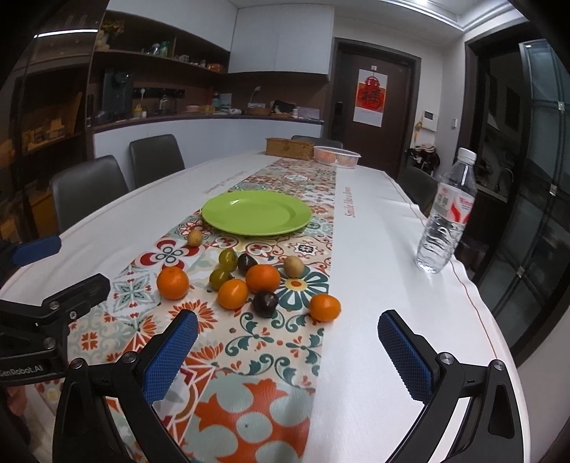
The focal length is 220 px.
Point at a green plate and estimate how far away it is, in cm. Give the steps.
Position in the image: (254, 213)
Edges: (201, 213), (311, 213)
Span in the image = 311 - 201 = 110 px
Actual span ~ 21.4 cm
Distance = focal length * actual span / span in the image = 220 * 21.4 / 110 = 42.8 cm
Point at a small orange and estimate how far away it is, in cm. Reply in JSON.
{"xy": [173, 282], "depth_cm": 21.9}
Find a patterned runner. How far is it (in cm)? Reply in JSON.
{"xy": [238, 401], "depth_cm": 14.5}
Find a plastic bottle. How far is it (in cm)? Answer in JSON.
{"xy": [456, 193], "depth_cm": 25.7}
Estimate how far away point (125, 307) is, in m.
0.205
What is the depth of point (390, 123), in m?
2.020
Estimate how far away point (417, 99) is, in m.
1.658
